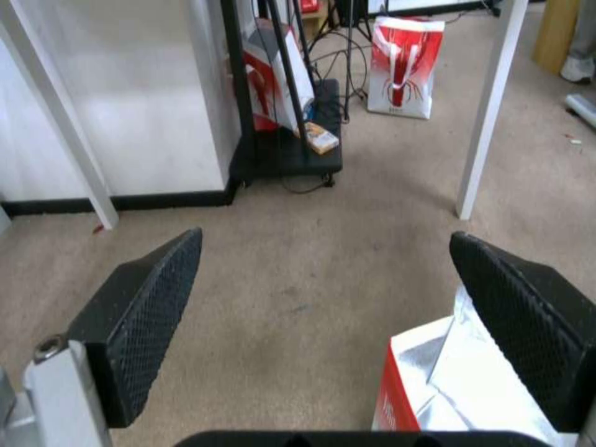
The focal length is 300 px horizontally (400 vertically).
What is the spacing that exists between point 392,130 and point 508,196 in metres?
0.51

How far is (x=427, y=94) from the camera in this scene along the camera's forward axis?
1323mm

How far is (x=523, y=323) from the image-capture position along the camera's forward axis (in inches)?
3.30

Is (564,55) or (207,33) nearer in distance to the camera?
(207,33)

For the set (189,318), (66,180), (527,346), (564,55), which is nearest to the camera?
(527,346)

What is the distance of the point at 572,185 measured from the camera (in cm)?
99.9

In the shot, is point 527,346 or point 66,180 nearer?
point 527,346

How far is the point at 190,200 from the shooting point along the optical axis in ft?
3.60

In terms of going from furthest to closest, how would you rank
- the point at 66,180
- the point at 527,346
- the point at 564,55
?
the point at 564,55, the point at 66,180, the point at 527,346

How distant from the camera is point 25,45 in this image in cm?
78.9

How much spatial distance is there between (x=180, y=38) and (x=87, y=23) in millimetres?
259

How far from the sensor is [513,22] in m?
0.66

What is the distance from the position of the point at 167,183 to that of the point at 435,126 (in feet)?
3.69

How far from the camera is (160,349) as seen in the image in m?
0.09

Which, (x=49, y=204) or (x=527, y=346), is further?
(x=49, y=204)

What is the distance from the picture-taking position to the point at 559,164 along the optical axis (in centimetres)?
107.4

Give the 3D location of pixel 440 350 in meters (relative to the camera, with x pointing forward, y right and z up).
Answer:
(0.379, 0.180, -0.119)

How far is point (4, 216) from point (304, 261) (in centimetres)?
117.7

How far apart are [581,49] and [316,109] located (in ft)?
4.42

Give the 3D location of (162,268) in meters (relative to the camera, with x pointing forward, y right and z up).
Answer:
(0.088, -0.040, -0.010)

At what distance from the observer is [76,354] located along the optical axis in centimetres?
6.3

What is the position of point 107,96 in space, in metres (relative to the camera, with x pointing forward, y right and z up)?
(0.931, -0.598, 0.302)

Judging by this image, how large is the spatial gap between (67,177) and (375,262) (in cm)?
111.7
